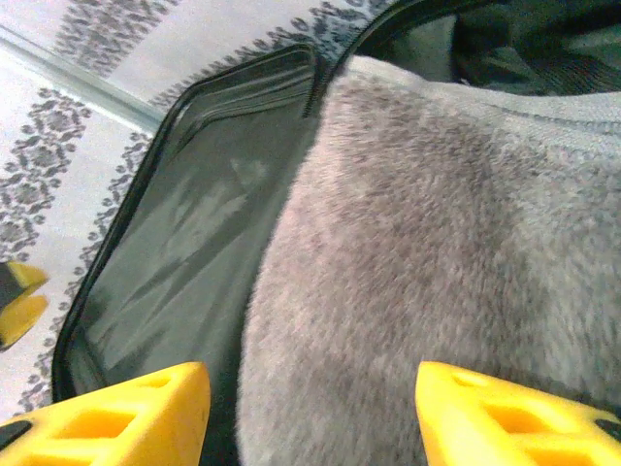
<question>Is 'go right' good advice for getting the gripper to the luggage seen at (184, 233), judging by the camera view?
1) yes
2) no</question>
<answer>2</answer>
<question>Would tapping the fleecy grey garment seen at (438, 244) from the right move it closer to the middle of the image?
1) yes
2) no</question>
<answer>1</answer>
